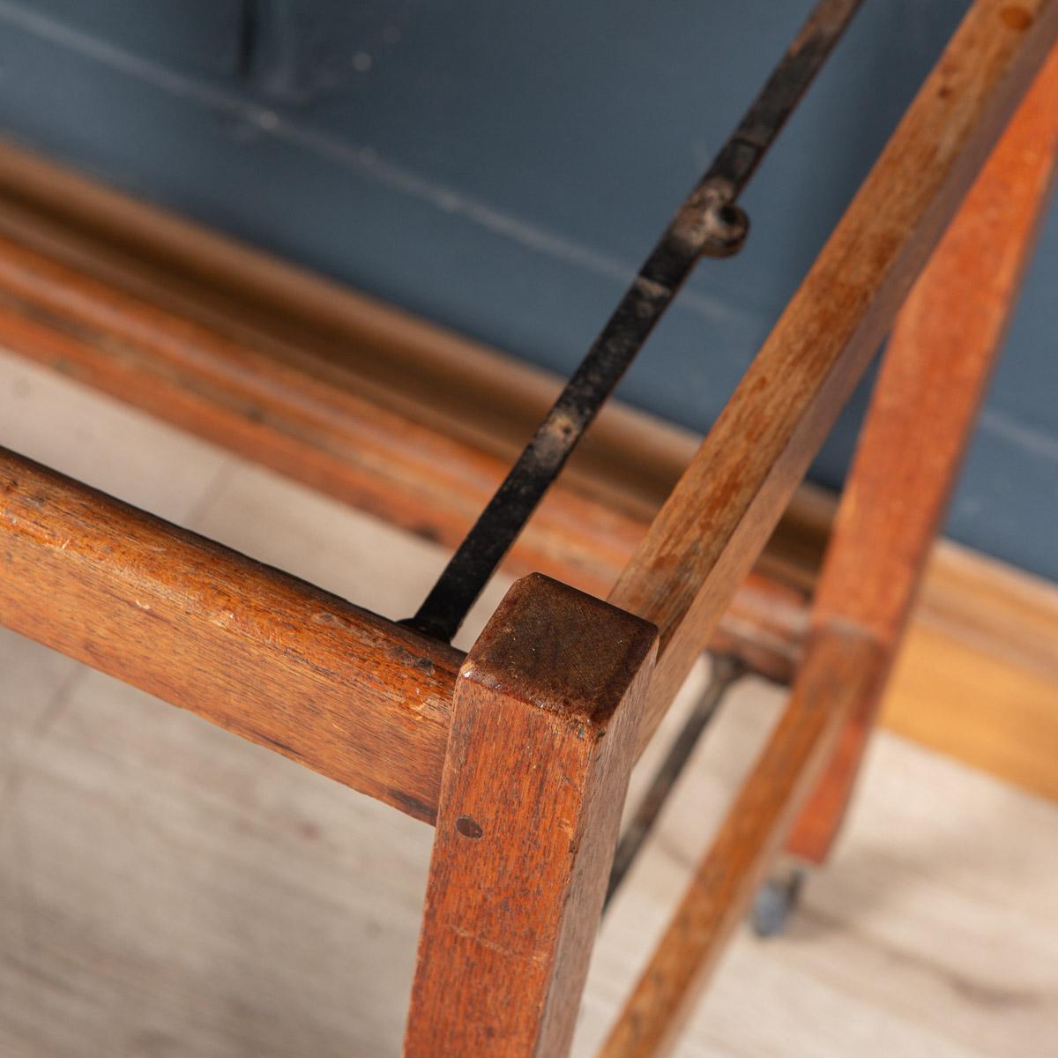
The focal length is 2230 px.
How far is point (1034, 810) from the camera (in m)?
1.10
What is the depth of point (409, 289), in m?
1.08
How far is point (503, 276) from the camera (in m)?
1.04
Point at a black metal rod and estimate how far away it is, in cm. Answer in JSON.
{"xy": [671, 769], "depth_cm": 87.8}
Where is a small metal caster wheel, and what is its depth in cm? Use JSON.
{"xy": [777, 900], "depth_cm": 102.8}
